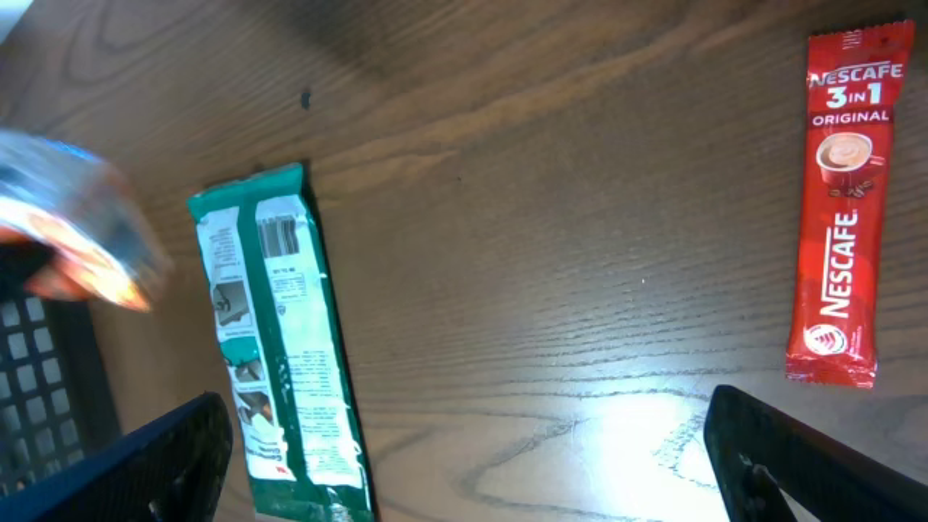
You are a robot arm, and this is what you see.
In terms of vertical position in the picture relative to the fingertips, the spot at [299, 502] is further down.
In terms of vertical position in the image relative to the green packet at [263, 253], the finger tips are further down.
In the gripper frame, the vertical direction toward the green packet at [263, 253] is down.
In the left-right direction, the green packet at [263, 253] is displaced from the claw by 160 millimeters left.
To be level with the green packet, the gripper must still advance 273 millimeters.
